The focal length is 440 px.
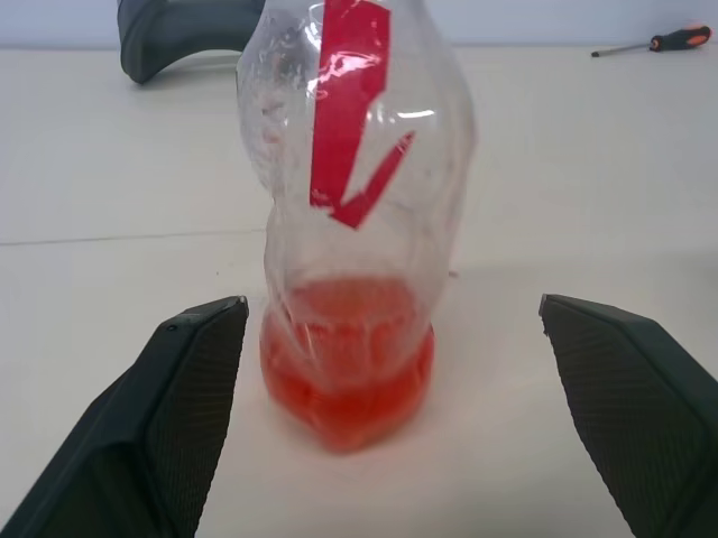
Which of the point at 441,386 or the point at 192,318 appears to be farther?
the point at 441,386

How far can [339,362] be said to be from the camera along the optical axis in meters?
0.128

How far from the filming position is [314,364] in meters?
0.129

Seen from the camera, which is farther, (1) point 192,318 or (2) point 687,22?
(2) point 687,22

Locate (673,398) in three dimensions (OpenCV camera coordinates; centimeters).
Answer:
(4.5, 1.8, 6.2)

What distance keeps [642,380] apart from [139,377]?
7.6 centimetres

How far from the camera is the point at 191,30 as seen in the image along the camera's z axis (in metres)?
0.388

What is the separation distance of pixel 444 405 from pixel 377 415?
1.17 inches

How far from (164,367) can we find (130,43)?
0.403 metres

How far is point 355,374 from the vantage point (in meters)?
0.129

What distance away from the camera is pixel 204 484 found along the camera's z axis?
7.5 centimetres

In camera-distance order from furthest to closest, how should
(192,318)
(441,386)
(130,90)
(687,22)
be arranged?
(687,22)
(130,90)
(441,386)
(192,318)

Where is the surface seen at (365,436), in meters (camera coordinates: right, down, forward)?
(0.002, 0.052, 0.140)

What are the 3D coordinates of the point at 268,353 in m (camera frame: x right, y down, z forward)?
(-0.028, 0.025, 0.135)

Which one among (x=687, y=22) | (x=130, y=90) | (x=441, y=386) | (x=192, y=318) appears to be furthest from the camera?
(x=687, y=22)

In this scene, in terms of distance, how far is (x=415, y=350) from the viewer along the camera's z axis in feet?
0.468

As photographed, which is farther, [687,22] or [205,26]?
[687,22]

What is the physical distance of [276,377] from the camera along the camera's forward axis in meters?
0.134

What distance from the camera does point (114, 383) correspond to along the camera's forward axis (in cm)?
6.5

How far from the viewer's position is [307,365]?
0.425 ft

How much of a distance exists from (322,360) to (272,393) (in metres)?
0.024

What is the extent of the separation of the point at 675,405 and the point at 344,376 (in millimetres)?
84
